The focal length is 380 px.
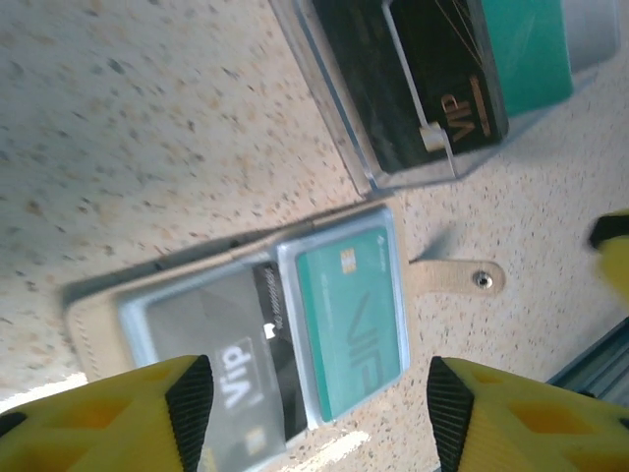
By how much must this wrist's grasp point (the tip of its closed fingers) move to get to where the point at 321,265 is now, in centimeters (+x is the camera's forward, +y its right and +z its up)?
(7.8, 0.2, 2.1)

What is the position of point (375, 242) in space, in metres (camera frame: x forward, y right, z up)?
(0.190, 0.030, -0.003)

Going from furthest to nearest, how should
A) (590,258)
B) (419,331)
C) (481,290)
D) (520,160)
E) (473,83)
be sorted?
(590,258)
(520,160)
(419,331)
(481,290)
(473,83)

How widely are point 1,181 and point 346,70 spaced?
0.136 metres

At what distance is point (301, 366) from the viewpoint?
172 millimetres

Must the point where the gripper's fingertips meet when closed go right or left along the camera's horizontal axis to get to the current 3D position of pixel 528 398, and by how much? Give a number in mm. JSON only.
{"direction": "right", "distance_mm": 37}

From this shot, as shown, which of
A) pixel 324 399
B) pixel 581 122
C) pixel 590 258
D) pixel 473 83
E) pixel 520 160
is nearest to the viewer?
pixel 473 83

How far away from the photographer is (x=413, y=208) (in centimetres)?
21.8

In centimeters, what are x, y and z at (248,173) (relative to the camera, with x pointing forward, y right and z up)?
(15.7, -2.7, 2.5)

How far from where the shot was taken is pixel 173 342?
0.452 feet

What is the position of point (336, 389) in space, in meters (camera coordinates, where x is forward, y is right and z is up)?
(0.185, 0.011, -0.075)

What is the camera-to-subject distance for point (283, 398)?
0.552ft

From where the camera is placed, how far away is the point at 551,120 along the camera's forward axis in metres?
0.298

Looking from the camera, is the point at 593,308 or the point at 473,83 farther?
the point at 593,308

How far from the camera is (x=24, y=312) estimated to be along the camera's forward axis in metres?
0.119

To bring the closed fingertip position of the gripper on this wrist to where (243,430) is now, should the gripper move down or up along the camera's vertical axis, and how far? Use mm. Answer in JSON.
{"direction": "down", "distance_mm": 47}

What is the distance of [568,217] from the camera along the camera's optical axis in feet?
1.118

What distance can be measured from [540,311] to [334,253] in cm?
25.3

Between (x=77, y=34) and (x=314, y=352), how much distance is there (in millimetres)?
148

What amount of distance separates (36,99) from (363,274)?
143mm

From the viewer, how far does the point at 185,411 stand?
7.7 centimetres

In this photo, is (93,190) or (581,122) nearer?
(93,190)

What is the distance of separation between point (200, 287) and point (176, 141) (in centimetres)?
5.4

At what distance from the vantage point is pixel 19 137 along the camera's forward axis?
0.369 feet

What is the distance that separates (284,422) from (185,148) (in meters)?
0.124

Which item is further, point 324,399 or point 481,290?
point 481,290

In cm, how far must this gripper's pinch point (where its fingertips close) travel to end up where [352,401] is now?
11.3
